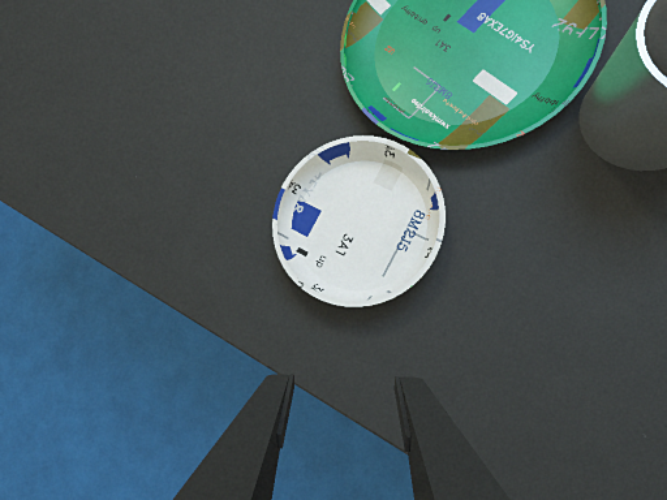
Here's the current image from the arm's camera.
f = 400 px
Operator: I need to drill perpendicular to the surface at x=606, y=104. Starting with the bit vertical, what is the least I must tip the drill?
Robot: about 90°
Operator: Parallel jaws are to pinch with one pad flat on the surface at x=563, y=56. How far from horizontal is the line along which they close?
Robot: about 70°
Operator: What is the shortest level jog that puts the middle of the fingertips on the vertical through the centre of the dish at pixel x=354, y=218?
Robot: about 9 cm
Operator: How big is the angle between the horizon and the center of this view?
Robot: about 72°
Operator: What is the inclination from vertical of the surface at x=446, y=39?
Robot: about 90°
